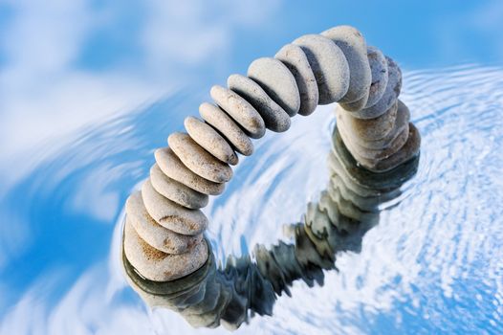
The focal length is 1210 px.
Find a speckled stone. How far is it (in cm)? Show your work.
Position in the image: (161, 259)
Edges: (124, 251), (202, 265)
Size in the image = sqrt((202 - 124)^2 + (265 - 251)^2) = 79 px
Real size: about 6.1 cm
Distance from the camera = focal length * real size / size in the image = 1210 * 6.1 / 79 = 93.4 cm
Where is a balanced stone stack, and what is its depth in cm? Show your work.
Position in the image: (247, 121)
Edges: (126, 233), (387, 57)
Size in the image = sqrt((387 - 126)^2 + (233 - 57)^2) = 315 px
Real size: about 23.6 cm
Distance from the camera = focal length * real size / size in the image = 1210 * 23.6 / 315 = 90.7 cm
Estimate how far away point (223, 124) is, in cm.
87.9
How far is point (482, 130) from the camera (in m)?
1.106
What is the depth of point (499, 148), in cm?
108.4
